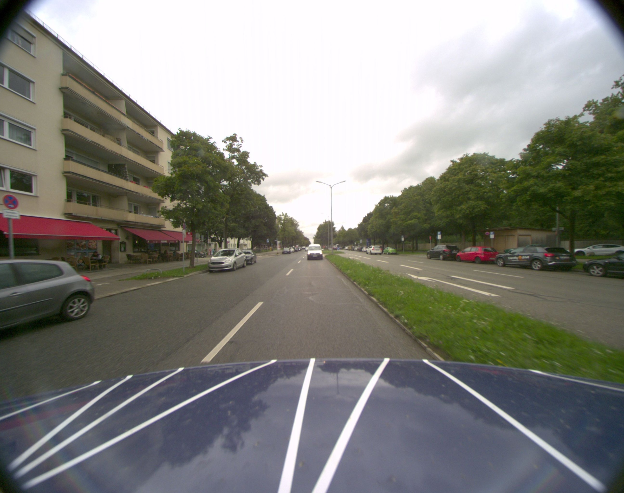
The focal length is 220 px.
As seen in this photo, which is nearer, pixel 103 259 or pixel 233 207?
pixel 103 259

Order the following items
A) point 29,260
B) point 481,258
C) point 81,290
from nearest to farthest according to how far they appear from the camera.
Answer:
point 81,290, point 29,260, point 481,258

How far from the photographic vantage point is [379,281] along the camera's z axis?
775cm

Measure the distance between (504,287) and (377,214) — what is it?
139 feet

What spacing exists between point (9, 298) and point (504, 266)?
22.6m

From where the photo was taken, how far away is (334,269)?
15.1 metres

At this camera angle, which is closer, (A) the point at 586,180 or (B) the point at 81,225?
(A) the point at 586,180

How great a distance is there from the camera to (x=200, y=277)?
43.3ft

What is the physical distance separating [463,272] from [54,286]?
656 inches

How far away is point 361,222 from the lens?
63031 millimetres

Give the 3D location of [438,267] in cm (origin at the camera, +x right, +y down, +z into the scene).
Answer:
(939, 136, 1646)

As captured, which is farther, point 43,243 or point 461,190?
point 461,190

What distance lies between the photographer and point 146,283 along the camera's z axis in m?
11.0

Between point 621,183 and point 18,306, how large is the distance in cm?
2673

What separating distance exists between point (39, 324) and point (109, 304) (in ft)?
10.3

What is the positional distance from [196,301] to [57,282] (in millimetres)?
3082

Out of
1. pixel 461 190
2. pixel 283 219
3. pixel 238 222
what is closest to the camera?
pixel 461 190

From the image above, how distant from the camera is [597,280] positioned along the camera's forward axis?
10437 millimetres

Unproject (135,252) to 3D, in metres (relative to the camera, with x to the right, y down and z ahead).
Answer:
(-16.32, 0.36, 20.08)

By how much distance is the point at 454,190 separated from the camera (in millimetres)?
21460

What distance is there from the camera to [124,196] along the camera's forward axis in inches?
774

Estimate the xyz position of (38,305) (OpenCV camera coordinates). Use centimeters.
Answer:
(-548, 112, 437)

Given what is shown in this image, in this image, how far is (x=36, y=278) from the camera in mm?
4556
